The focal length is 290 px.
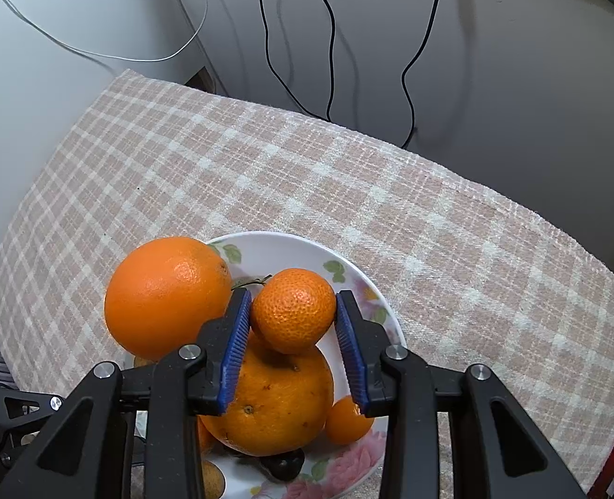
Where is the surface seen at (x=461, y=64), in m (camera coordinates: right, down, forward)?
(0.191, -0.214, 0.255)

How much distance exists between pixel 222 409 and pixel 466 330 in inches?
6.46

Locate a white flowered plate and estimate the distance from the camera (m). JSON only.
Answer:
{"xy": [287, 242], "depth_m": 0.170}

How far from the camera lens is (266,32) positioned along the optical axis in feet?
1.183

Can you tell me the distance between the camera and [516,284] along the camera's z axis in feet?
0.556

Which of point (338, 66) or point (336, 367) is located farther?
point (338, 66)

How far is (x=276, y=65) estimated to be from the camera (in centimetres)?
42.9

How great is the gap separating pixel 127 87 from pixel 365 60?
0.352m

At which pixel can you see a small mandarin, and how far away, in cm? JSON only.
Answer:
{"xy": [292, 310], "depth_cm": 10.7}

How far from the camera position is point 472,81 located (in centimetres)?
26.7

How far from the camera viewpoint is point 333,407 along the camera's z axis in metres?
0.133

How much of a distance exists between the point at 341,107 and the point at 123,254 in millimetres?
407

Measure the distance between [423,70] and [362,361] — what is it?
366mm

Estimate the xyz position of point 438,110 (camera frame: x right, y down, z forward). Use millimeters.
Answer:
(190, -190, 343)

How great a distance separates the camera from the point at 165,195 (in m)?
0.237

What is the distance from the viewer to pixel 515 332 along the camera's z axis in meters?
0.159

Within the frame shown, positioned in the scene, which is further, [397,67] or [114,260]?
[397,67]

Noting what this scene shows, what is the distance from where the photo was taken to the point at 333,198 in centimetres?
21.3

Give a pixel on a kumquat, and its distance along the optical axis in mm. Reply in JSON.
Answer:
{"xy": [348, 421], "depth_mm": 125}

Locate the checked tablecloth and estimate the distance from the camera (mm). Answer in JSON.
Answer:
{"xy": [334, 190], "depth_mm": 214}

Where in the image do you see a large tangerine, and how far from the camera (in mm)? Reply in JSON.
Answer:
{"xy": [273, 401], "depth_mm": 114}

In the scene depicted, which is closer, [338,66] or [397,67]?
[397,67]
